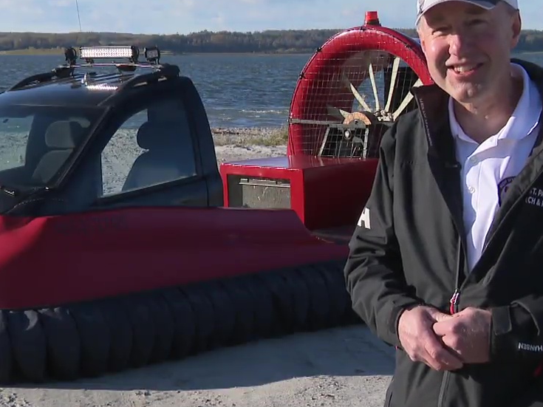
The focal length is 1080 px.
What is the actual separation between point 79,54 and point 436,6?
4724 mm

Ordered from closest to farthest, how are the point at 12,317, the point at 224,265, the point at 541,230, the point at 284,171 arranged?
the point at 541,230 < the point at 12,317 < the point at 224,265 < the point at 284,171

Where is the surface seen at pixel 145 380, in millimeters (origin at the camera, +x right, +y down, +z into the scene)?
(-577, 811, 4942)

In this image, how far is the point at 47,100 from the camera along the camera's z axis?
5.78m

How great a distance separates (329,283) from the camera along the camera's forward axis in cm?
586

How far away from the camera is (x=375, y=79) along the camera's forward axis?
7857 millimetres

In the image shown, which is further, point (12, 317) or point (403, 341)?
point (12, 317)

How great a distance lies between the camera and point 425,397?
2.25m

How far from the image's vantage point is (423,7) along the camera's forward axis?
7.32 feet

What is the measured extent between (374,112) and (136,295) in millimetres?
3019

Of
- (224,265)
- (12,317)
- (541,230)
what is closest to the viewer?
(541,230)

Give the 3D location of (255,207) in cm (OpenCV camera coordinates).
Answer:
(-10, 2, 699)

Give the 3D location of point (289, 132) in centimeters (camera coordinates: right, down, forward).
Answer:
(13, -54, 814)

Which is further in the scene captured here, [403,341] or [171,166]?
[171,166]

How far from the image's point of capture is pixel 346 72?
26.0 ft

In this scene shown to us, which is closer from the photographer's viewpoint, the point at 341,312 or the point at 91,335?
the point at 91,335

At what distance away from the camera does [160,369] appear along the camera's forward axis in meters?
5.10

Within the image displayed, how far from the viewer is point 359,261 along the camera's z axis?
248 centimetres

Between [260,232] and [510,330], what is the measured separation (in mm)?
3807

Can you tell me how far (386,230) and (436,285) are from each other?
19cm

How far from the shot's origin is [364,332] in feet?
19.4

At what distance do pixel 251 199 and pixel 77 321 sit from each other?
2400 mm

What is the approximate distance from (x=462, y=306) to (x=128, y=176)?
11.6 ft
